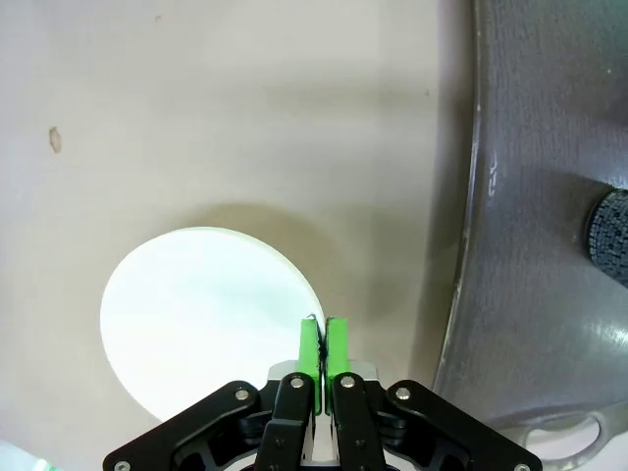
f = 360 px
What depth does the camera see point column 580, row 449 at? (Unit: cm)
20.4 centimeters
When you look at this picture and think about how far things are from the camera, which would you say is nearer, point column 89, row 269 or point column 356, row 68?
point column 356, row 68
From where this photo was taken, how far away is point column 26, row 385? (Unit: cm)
23.9 centimeters
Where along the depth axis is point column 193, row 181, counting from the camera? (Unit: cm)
17.6 centimeters
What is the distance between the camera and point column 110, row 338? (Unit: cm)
17.3 centimeters
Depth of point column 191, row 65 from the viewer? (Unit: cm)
15.7 centimeters
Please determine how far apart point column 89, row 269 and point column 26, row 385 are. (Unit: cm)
18.4 centimeters
